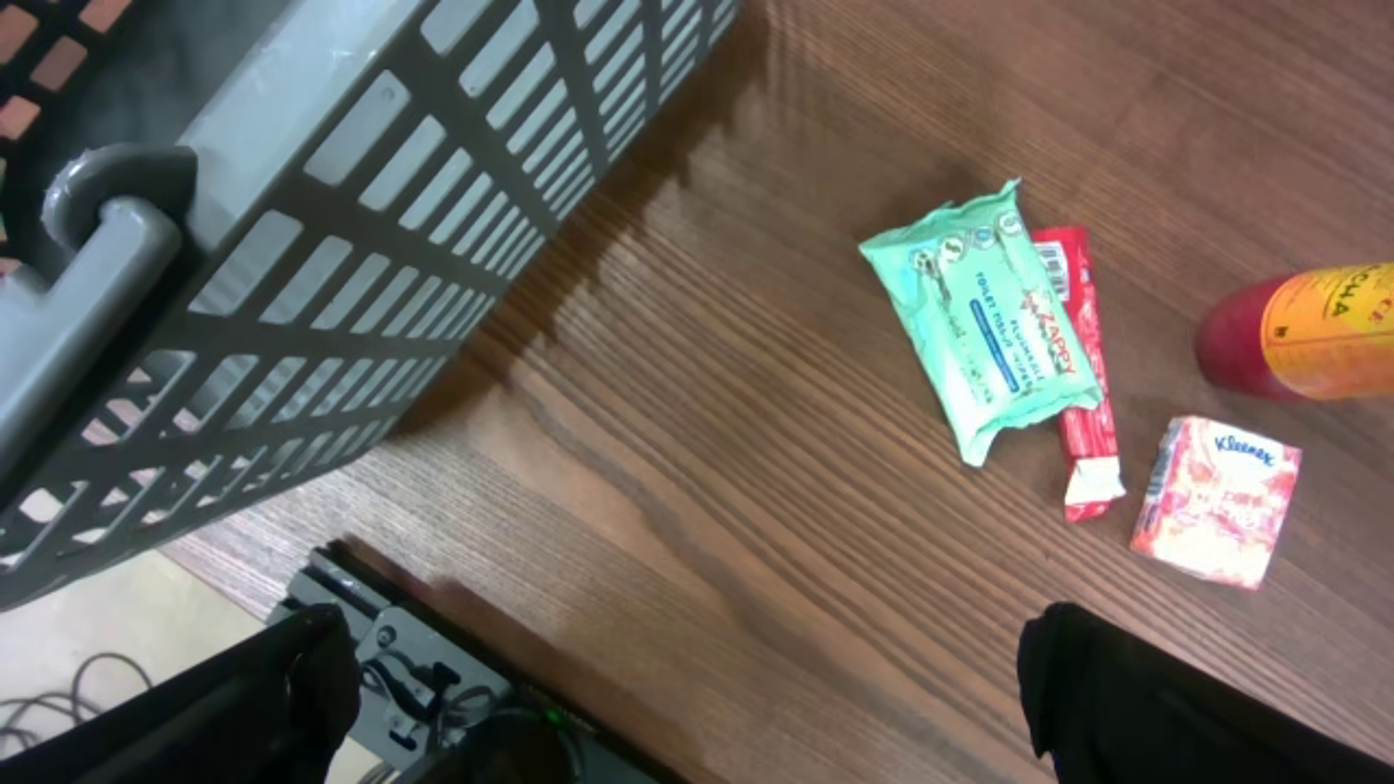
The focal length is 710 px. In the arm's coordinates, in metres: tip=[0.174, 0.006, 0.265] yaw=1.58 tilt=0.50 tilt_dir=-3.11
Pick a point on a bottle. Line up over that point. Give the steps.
Bottle: at (1294, 338)
Going straight down, the gripper lands at: (703, 478)
Gap right in the picture ≈ 0.259 m
Gap up in the picture ≈ 0.069 m
Picture right, in the arm's axes = (cos(yaw), sin(yaw)) = (cos(1.58), sin(1.58)) = (-0.009, 1.000)
Picture up, in the arm's axes = (-sin(yaw), cos(yaw)) = (-1.000, -0.009)
Move = gap right × picture right + gap up × picture up = 0.259 × (-0.009, 1.000) + 0.069 × (-1.000, -0.009) = (-0.071, 0.258) m
New position = tip + move = (0.174, 0.006) + (-0.071, 0.258) = (0.103, 0.264) m
Length of the move = √((-0.071)² + 0.258²) = 0.268 m
Lined up already (within 0.02 m)? 0.268 ≥ 0.02, so no
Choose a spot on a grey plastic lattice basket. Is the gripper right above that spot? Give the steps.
Grey plastic lattice basket: at (253, 286)
Going straight down, the gripper lands at: (703, 478)
Gap right in the picture ≈ -0.095 m
Gap up in the picture ≈ 0.058 m
Picture right, in the arm's axes = (cos(yaw), sin(yaw)) = (cos(1.58), sin(1.58)) = (-0.009, 1.000)
Picture up, in the arm's axes = (-sin(yaw), cos(yaw)) = (-1.000, -0.009)
Move = gap right × picture right + gap up × picture up = -0.095 × (-0.009, 1.000) + 0.058 × (-1.000, -0.009) = (-0.057, -0.096) m
New position = tip + move = (0.174, 0.006) + (-0.057, -0.096) = (0.117, -0.090) m
Length of the move = √((-0.057)² + (-0.096)²) = 0.112 m
Lined up (within 0.02 m)? 0.112 ≥ 0.02, so no
